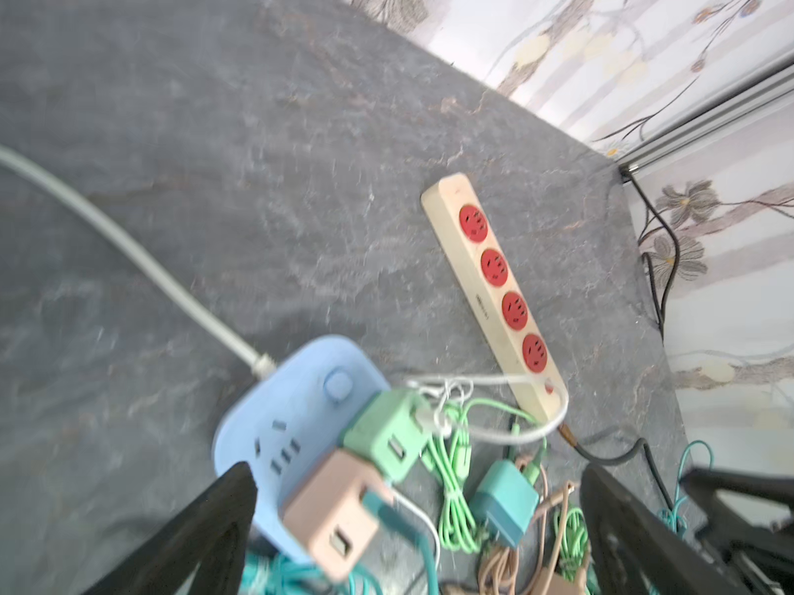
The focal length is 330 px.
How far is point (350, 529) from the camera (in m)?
0.146
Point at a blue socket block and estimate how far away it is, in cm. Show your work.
Pixel: (502, 505)
Edges: (479, 486), (531, 517)
Apparent span = sqrt((531 - 479)^2 + (517 - 486)^2) = 61 px
Real span: about 4.8 cm
Distance = focal length * real span / apparent span = 330 * 4.8 / 61 = 26.0 cm
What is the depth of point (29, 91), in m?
0.173
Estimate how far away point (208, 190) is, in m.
0.213
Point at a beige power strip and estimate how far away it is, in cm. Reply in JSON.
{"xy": [449, 201], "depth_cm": 30.8}
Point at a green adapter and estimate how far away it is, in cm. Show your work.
Pixel: (383, 437)
Edges: (365, 407), (422, 451)
Apparent span = sqrt((422 - 365)^2 + (451 - 407)^2) = 72 px
Real span: about 3.8 cm
Distance = focal length * real span / apparent span = 330 * 3.8 / 72 = 17.4 cm
